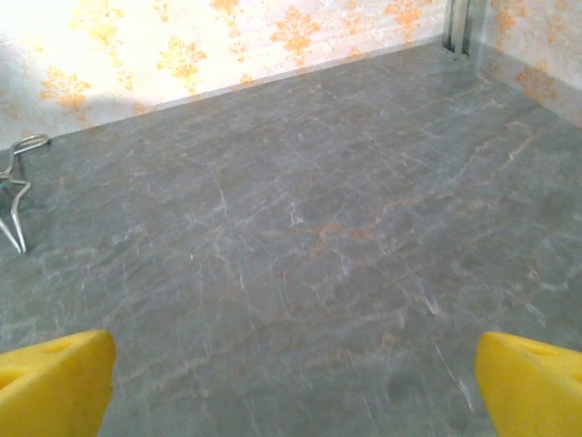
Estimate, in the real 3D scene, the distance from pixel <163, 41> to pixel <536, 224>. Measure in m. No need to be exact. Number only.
0.41
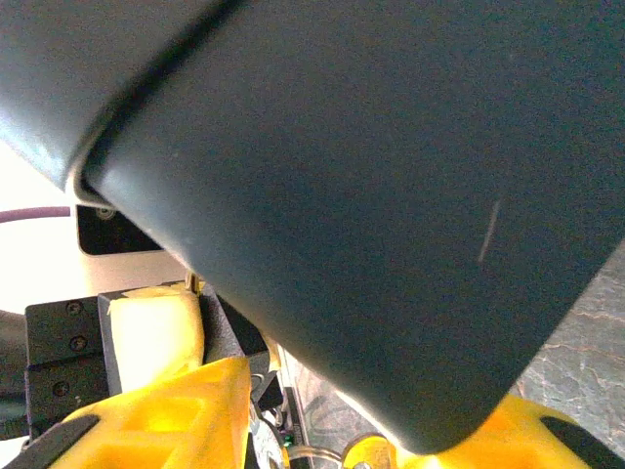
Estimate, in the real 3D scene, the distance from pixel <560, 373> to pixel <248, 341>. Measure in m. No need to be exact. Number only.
0.12
